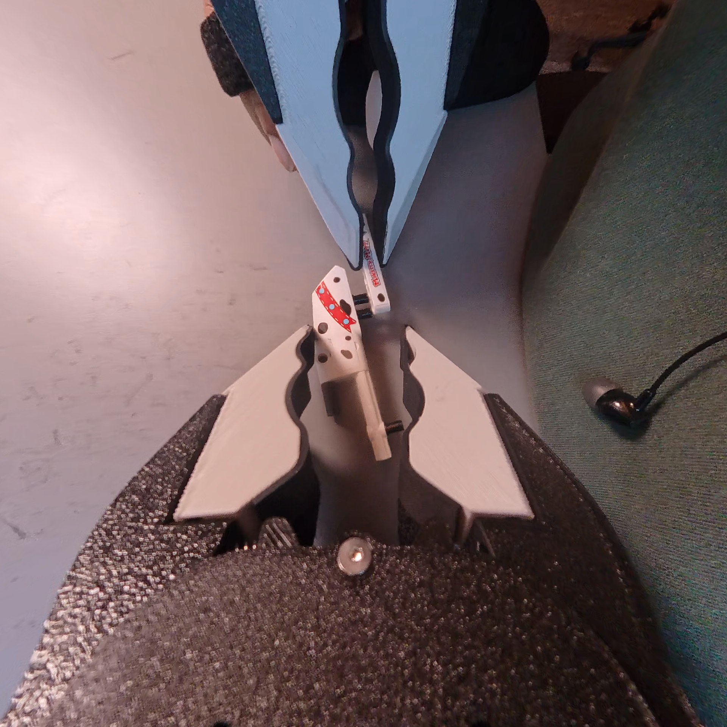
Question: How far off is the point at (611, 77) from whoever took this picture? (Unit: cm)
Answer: 17.0 cm or so.

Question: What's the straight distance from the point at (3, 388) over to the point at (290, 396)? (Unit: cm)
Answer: Roughly 14.7 cm.

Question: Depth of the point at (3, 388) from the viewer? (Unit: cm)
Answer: The depth is 13.8 cm.

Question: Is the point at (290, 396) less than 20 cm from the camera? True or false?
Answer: True.

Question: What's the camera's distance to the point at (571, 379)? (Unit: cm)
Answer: Somewhere near 14.2 cm.

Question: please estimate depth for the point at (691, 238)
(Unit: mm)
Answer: Close to 107 mm.

